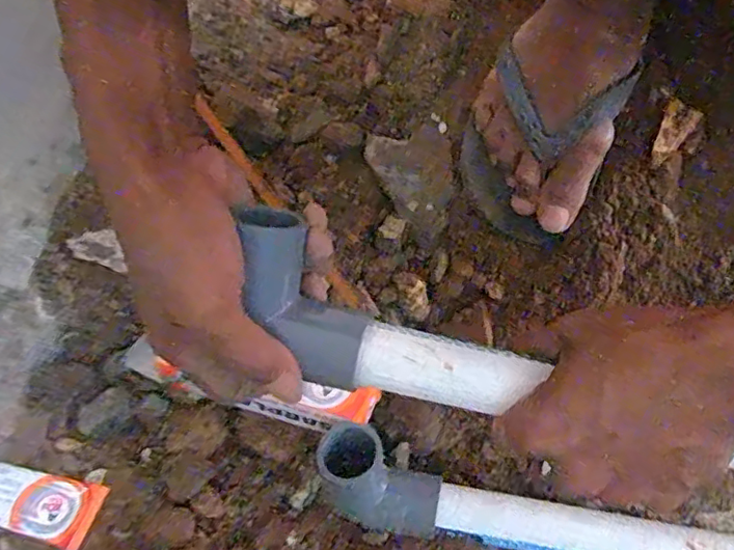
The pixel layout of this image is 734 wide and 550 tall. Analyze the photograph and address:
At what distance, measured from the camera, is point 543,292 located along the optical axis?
409mm

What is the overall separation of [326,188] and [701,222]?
28.8 centimetres

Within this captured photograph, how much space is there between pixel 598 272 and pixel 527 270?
5.1 cm

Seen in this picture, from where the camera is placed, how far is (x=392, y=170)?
1.505ft

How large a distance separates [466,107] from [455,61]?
0.145 ft

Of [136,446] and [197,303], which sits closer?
[197,303]

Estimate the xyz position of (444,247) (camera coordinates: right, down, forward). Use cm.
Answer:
(6.1, -2.1, 43.8)

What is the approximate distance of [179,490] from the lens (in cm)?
42.1

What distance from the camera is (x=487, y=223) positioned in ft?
1.412

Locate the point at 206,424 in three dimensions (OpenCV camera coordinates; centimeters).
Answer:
(-10.7, 10.2, 43.0)

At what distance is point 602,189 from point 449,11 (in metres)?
0.202

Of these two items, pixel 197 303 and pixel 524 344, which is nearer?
pixel 197 303

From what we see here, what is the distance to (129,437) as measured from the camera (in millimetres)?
446

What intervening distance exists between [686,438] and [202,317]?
36.0 cm

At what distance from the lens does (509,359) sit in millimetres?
277

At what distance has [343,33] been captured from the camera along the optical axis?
59.3 cm

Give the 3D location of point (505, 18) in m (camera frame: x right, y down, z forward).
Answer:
(0.111, -0.206, 0.442)

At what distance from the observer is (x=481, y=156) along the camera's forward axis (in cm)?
43.2

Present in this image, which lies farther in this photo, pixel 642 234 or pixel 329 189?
pixel 329 189

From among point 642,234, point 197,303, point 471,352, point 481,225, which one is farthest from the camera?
point 481,225

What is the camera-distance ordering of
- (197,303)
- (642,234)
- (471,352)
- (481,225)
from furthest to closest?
(481,225), (642,234), (471,352), (197,303)

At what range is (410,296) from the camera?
1.389 ft

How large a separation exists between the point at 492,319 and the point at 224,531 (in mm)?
228
